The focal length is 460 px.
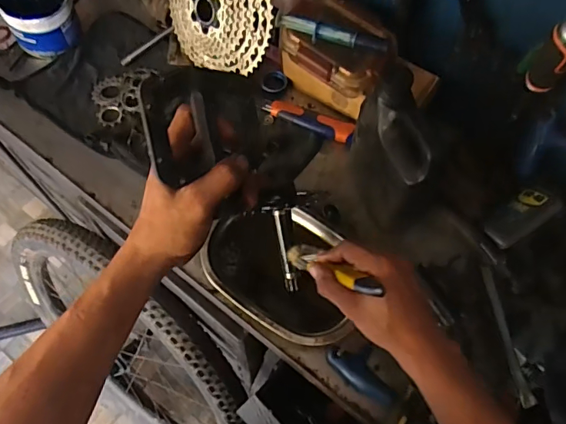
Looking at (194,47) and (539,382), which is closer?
(539,382)

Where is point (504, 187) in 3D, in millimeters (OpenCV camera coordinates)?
(301, -33, 632)

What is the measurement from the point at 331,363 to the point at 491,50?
40.7 cm

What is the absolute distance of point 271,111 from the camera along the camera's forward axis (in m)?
0.69

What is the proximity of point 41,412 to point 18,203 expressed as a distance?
4.620 ft

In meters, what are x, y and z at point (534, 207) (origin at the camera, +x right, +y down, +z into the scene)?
(0.320, -0.005, 0.591)

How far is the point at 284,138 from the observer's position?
69.7 centimetres

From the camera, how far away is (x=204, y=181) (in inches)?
14.29

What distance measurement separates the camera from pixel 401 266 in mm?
443

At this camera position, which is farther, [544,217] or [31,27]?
[31,27]

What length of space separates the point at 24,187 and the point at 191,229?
4.562ft

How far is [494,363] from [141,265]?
0.42 meters

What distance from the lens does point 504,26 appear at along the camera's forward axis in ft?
1.68

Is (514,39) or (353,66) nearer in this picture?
(514,39)

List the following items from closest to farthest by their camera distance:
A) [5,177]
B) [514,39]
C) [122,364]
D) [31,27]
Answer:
[514,39]
[31,27]
[122,364]
[5,177]

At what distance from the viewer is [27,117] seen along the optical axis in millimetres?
693

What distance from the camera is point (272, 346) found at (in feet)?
1.85

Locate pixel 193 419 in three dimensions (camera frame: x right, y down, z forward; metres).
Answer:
(-0.236, 0.546, 1.223)

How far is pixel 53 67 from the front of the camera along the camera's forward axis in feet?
2.35

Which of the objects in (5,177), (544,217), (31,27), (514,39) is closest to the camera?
(514,39)

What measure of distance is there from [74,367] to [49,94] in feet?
1.66

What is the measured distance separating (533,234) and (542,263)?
45 millimetres

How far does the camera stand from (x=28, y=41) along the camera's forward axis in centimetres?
68.4
